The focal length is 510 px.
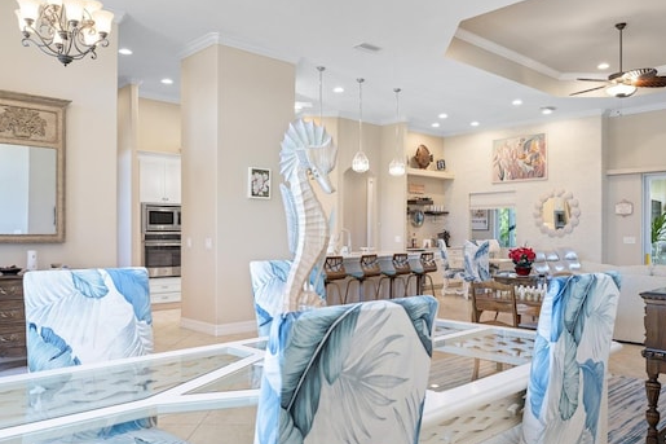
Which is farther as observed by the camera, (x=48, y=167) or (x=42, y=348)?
(x=48, y=167)

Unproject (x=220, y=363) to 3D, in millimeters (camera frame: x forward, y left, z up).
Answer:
(1851, 405, -509)

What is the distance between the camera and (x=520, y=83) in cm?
764

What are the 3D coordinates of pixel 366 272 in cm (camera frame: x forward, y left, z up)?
(701, -46, -69)

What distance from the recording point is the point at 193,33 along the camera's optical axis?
5.87 m

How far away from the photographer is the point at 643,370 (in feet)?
14.3

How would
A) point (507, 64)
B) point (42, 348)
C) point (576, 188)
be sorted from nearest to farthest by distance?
point (42, 348)
point (507, 64)
point (576, 188)

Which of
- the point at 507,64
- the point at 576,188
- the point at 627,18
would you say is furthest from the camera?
the point at 576,188

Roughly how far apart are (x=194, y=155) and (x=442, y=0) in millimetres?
3332

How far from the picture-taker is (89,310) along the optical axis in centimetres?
207

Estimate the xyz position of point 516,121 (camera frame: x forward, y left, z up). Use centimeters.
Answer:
(1007, -363, 199)

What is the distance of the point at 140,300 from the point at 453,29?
4.76 m

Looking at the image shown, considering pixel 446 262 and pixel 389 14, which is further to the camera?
pixel 446 262

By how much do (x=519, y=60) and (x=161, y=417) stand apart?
7526 millimetres

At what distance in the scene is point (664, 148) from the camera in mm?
8580

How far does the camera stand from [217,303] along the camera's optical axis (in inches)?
235

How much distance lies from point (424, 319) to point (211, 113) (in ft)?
18.0

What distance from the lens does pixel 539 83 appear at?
318 inches

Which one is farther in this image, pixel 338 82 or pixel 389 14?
pixel 338 82

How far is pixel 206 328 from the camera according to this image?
605cm

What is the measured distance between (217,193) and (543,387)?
499 centimetres

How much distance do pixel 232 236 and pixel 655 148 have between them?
7367 millimetres

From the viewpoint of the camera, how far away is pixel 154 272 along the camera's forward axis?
794cm
